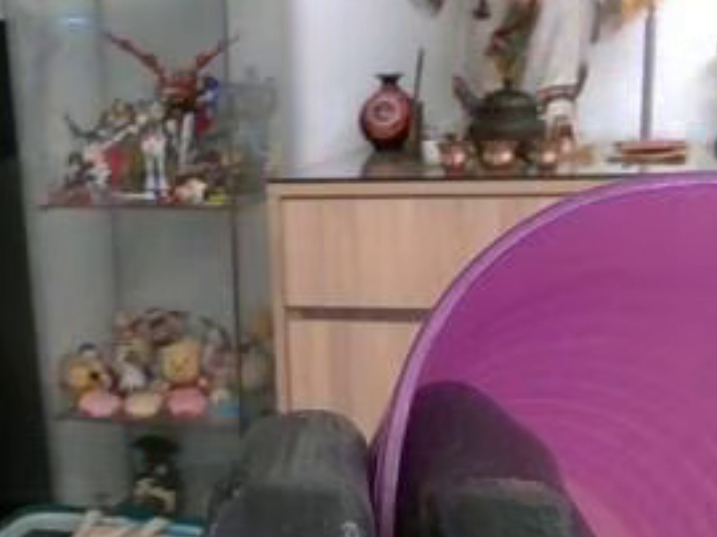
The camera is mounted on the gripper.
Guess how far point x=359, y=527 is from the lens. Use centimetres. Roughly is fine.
7 centimetres.

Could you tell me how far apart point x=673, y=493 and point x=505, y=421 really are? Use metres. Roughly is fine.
0.07 metres.

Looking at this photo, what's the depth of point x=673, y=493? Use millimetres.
146 millimetres.

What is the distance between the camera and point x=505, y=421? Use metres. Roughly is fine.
0.09 metres.

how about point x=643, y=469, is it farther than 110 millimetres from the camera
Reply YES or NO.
YES.

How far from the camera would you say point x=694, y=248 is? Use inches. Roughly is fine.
5 inches.

